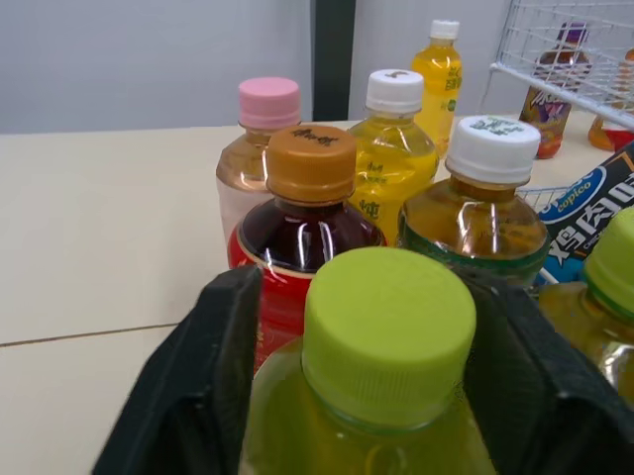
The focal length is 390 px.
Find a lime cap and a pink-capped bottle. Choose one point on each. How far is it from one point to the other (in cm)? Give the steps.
Lime cap: pixel (390, 316), depth ≈ 7.2 cm
Pink-capped bottle: pixel (269, 99), depth ≈ 17.6 cm
Difference across the image ≈ 8.5 cm
Depth difference = 17.6 - 7.2 = 10.4 cm
Straight-line distance = √(difference across the image² + depth difference²) = √(8.5² + 10.4²) = 13.4 cm
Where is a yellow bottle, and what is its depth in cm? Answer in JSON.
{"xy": [439, 63], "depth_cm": 42.0}
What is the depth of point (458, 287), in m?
0.08
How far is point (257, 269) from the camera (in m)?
0.09
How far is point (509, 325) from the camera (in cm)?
6.9
